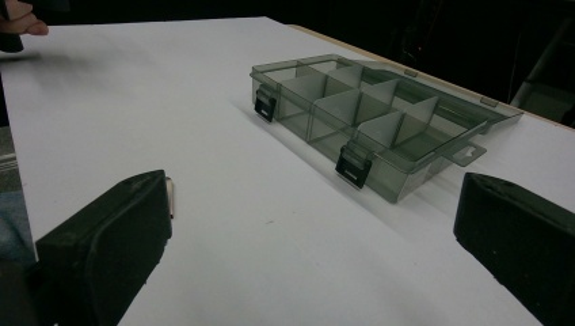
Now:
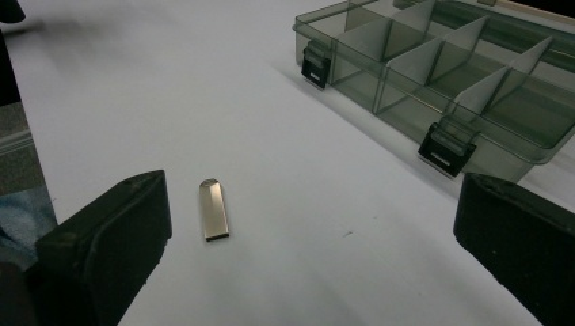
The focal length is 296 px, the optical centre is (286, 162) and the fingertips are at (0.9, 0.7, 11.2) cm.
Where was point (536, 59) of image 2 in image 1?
[430, 111]
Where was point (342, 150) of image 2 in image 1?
[277, 166]
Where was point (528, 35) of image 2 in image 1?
[425, 95]
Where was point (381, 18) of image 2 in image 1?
[319, 73]
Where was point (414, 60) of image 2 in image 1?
[337, 103]
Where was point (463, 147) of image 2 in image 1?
[361, 162]
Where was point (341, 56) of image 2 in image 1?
[284, 97]
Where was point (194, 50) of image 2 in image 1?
[167, 86]
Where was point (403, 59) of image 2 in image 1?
[327, 100]
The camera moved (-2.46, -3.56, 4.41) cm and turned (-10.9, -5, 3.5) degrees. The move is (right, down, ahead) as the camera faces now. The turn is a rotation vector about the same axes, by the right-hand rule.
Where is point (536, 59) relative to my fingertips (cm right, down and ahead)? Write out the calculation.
Match in image 1: (430, 111)
Lens distortion: small
Without the rotation = (430, 111) rotated by (10.9, 5, -3.5) degrees = (468, 35)
Parallax in x = 468 - 536 = -68 px
Pixels from centre = 468 - 286 = 182 px
Depth = (focal length * move right - pixels from centre * move ahead) / parallax = (296 * (-2.46) - 182 * 4.41) / (-68) = (-728.16 - 802.62) / (-68) = -1530.78 / (-68) = 22.5 cm
Right of the camera: about 19.2 cm
Down from the camera: about -7.9 cm
Offset = (right, down, depth) - fingertips = (19.2, -7.9, 22.5) - (0.9, 0.7, 11.2) = (18.3, -8.6, 11.3) cm
If I closed now, would that point be between the fingertips? no
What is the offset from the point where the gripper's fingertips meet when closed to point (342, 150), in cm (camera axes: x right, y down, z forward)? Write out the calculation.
Match in image 1: (277, 166)
Lens distortion: small
Without the rotation = (277, 166) rotated by (10.9, 5, -3.5) degrees = (301, 109)
Parallax in x = 301 - 342 = -41 px
Pixels from centre = 301 - 286 = 15 px
Depth = (focal length * move right - pixels from centre * move ahead) / parallax = (296 * (-2.46) - 15 * 4.41) / (-41) = (-728.16 - 66.15) / (-41) = -794.31 / (-41) = 19.4 cm
Right of the camera = (x - centre x) * depth / focal length = (342 - 286) * 19.4 / 296 = 3.7 cm
Down from the camera = (y - centre y) * depth / focal length = (150 - 162) * 19.4 / 296 = -0.8 cm
Offset = (right, down, depth) - fingertips = (3.7, -0.8, 19.4) - (0.9, 0.7, 11.2) = (2.8, -1.5, 8.2) cm
If I closed now, would that point be between the fingertips? no
